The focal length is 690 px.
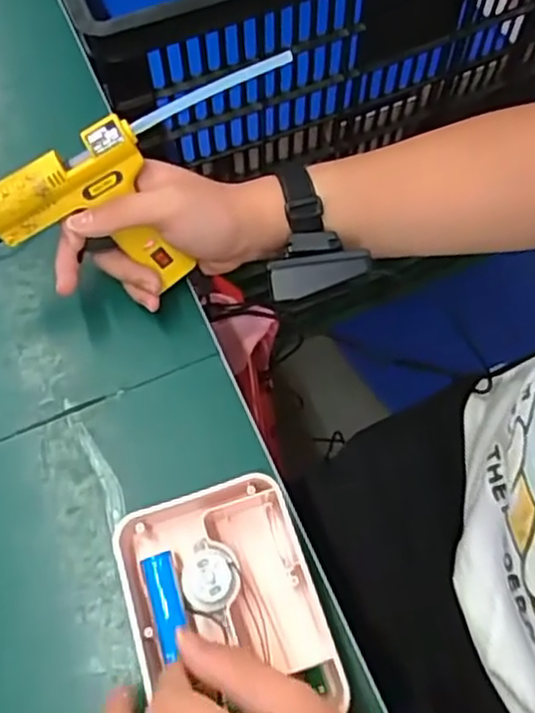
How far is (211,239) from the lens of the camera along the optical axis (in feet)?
1.508

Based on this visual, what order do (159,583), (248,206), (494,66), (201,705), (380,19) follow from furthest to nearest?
1. (494,66)
2. (380,19)
3. (248,206)
4. (159,583)
5. (201,705)

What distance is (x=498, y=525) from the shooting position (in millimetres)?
484

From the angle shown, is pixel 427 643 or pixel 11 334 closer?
pixel 11 334

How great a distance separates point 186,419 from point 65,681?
16.5cm

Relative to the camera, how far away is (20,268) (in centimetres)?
52.5

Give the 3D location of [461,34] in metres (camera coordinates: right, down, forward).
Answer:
(0.215, -0.359, 0.734)

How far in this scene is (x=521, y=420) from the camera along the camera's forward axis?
43.1cm

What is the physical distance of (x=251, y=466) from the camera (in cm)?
47.6

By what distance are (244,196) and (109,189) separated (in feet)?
0.306

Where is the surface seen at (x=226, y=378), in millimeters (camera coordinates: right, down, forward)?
(-30, 12, 495)

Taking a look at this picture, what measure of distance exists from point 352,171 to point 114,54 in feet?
0.774

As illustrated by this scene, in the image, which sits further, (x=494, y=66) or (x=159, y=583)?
(x=494, y=66)

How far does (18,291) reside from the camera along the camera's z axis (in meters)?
0.515

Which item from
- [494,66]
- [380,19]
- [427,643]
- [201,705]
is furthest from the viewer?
[494,66]

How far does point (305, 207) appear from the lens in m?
0.469

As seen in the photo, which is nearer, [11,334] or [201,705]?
[201,705]

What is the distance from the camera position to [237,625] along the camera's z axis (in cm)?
39.7

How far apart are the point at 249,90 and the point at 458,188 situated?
0.344m

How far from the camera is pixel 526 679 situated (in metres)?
0.458

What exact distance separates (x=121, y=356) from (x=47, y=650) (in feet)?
0.601

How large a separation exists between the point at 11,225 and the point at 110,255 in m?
0.072

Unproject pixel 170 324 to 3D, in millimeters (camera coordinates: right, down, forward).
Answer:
(-71, -26, 497)
